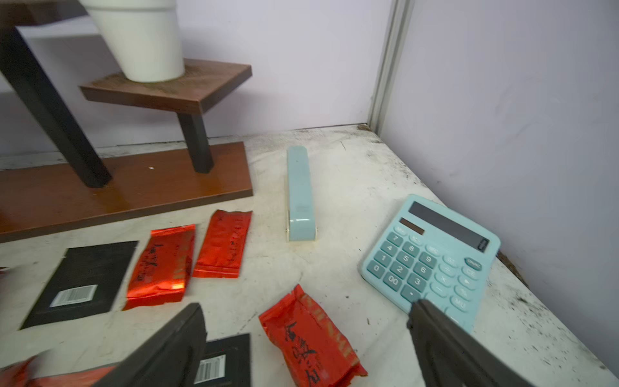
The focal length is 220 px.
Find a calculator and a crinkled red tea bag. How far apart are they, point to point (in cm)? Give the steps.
Calculator: at (430, 257), depth ≈ 27.0 cm
Crinkled red tea bag: at (321, 358), depth ≈ 19.1 cm
Offset across the image ≈ 15.4 cm
Depth offset = 27.0 - 19.1 = 7.9 cm
Straight-line distance = √(offset across the image² + depth offset²) = √(15.4² + 7.9²) = 17.3 cm
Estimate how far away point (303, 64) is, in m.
0.461
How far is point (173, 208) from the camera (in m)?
0.331
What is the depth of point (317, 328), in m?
0.208
